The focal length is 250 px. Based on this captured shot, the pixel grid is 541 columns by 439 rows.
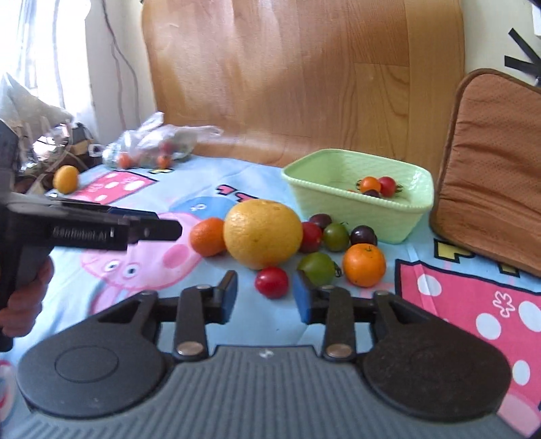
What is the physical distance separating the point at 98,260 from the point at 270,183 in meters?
0.27

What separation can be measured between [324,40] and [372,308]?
0.40 metres

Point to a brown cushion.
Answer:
[491,169]

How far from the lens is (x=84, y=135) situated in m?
0.62

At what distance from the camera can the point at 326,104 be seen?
39.2cm

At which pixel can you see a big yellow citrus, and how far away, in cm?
(263, 234), 18.6 cm

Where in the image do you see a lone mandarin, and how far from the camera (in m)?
(66,178), 0.416 m

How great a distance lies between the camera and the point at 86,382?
3.7cm

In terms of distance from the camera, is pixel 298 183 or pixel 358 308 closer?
pixel 358 308

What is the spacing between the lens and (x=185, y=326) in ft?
0.22

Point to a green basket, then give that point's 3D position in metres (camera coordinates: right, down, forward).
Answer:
(398, 212), at (0.124, -0.004, 0.209)

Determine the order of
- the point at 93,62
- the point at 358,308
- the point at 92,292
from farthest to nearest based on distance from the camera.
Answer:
the point at 93,62, the point at 92,292, the point at 358,308

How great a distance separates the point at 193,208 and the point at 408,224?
0.26 m

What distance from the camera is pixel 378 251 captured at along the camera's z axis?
0.19 meters

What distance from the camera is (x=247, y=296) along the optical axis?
195mm

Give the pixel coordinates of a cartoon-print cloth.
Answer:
(474,304)

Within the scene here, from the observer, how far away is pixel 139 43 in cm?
55.6

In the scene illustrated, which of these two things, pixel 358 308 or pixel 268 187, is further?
pixel 268 187

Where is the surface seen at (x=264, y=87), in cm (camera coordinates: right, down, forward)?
(0.2, -24.8, 43.8)

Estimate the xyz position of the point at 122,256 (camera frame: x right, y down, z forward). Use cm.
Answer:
(-15.7, 4.3, 24.6)

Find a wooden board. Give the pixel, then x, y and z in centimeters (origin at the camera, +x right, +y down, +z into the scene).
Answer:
(305, 74), at (7.0, -24.5, 37.8)

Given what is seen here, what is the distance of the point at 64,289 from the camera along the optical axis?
0.20m

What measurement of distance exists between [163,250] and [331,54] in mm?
374
